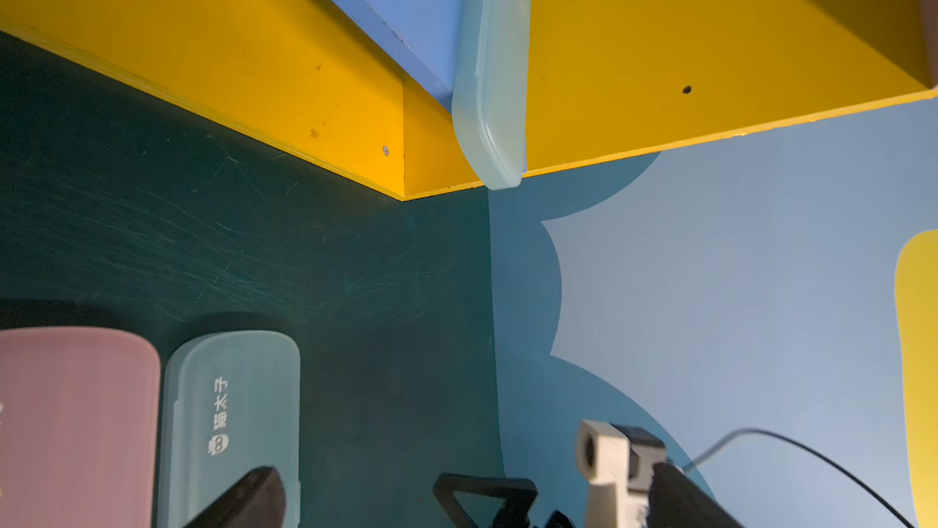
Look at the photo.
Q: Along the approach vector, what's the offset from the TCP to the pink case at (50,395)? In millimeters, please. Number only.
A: 51
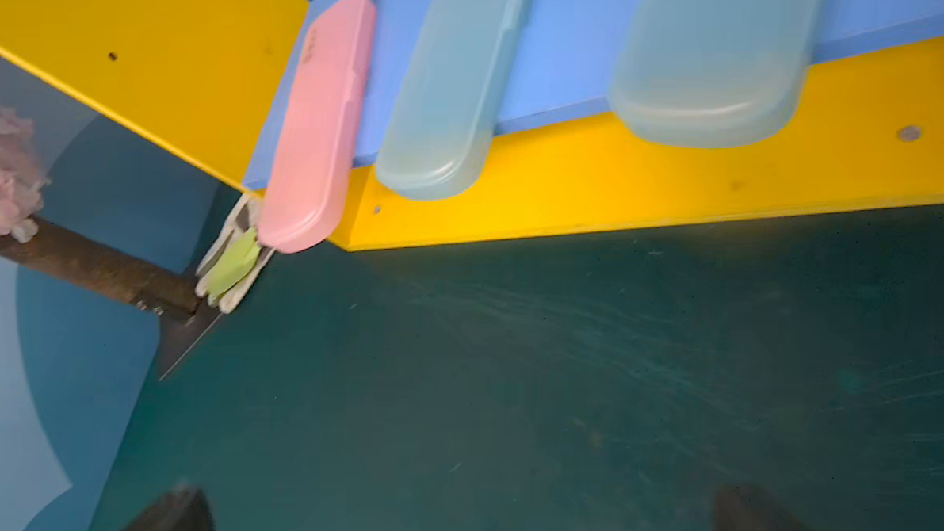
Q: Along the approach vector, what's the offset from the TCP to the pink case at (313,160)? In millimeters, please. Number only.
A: 299
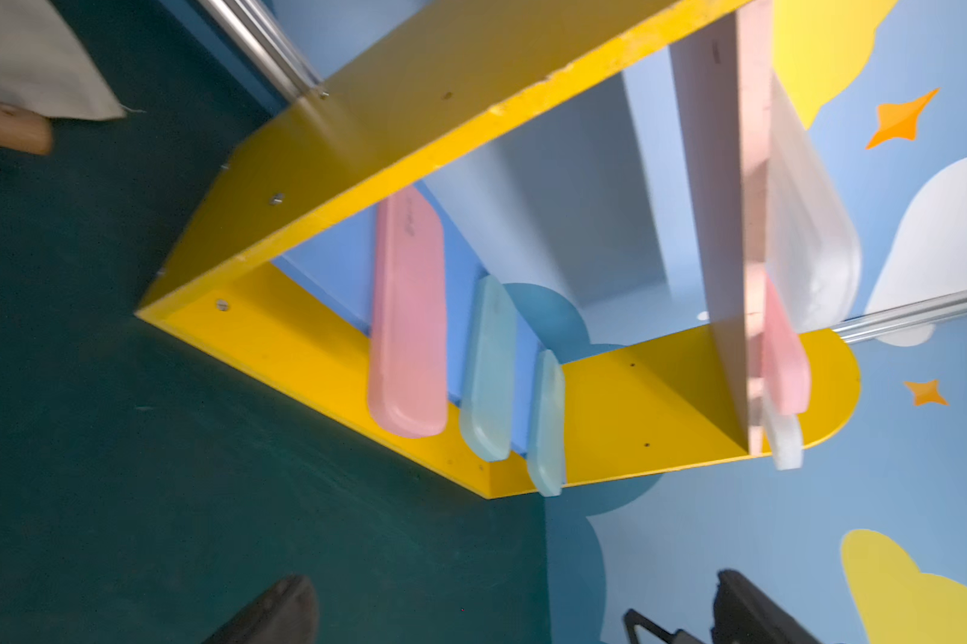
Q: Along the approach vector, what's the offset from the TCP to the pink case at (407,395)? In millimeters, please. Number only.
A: 187
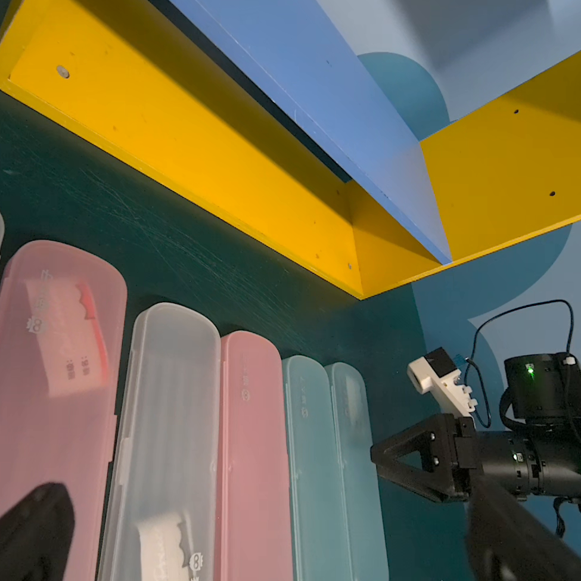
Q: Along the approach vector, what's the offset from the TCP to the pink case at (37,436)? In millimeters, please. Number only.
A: 91
